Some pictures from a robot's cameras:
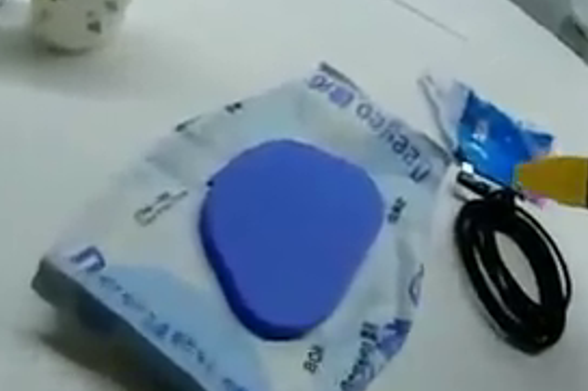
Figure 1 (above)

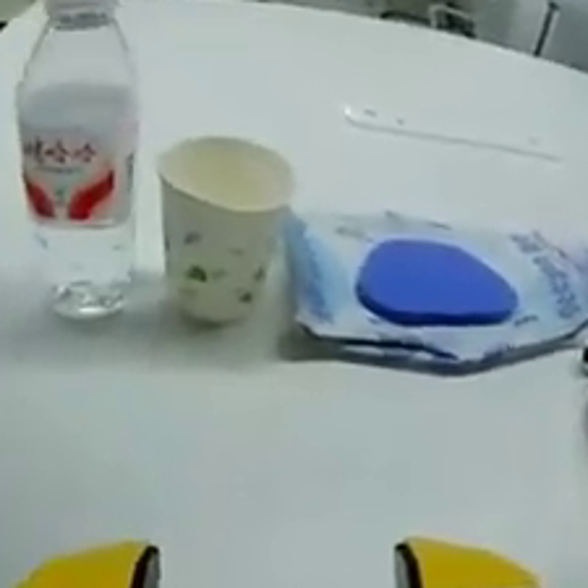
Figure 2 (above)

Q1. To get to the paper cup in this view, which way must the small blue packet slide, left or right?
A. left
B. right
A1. A.

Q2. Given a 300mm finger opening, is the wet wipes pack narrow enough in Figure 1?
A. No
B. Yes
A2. B.

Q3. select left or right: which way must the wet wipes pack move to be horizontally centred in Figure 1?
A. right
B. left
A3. A.

